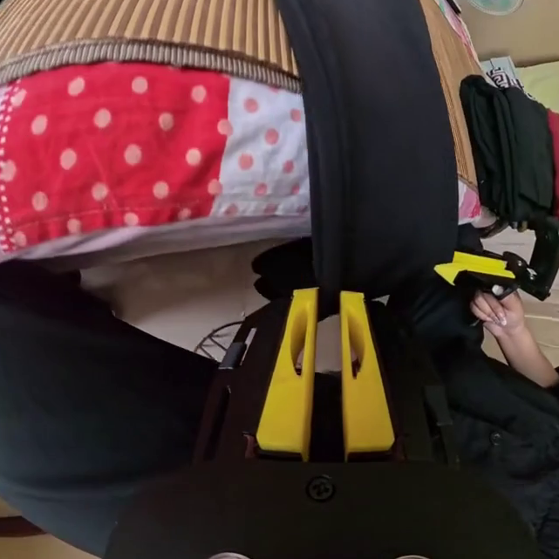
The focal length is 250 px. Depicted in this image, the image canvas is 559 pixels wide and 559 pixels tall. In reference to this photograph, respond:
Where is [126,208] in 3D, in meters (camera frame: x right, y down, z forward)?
(-0.082, -0.037, 0.117)

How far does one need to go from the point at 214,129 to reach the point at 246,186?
0.132 feet

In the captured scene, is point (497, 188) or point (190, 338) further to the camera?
point (190, 338)

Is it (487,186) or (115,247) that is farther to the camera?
(487,186)

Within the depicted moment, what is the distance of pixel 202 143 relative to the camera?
4.78 inches

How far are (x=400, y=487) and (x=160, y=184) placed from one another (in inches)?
6.05

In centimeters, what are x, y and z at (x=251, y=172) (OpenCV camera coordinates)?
(-1.9, -6.5, 14.6)

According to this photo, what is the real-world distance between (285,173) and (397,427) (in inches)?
6.07

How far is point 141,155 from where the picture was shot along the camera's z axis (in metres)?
0.11

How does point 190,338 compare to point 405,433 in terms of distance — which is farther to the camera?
point 190,338

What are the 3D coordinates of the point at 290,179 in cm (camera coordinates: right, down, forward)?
(0.6, -6.8, 16.2)

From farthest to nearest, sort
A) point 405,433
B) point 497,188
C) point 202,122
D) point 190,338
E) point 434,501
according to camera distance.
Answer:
point 190,338, point 497,188, point 202,122, point 405,433, point 434,501

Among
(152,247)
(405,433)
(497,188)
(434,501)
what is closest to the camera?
(434,501)

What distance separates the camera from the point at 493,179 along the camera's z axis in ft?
1.44

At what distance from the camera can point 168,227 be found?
14.3cm

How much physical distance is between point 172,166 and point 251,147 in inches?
1.88

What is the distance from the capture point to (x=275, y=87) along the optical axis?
131 millimetres

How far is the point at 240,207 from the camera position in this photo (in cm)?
15.8

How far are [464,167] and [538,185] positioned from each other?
0.29 meters

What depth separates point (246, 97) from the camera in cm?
12.4

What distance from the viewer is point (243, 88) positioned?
121 millimetres

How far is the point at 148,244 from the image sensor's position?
15.7 centimetres

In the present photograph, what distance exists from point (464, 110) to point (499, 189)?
0.23m
